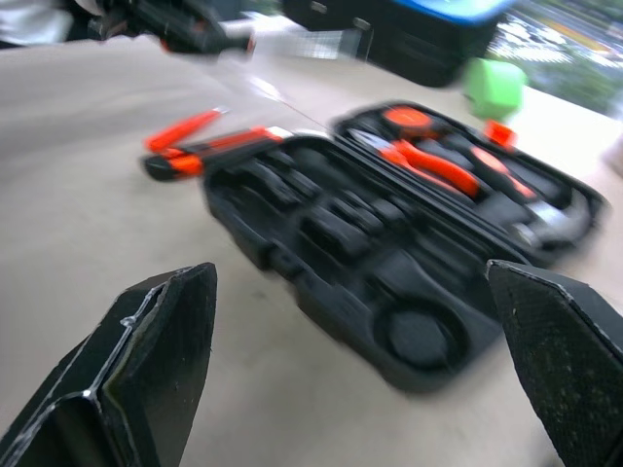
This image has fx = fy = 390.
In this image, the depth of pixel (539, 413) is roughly 79 millimeters.
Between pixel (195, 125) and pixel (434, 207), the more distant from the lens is pixel (195, 125).
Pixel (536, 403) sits 80 millimeters from the camera.
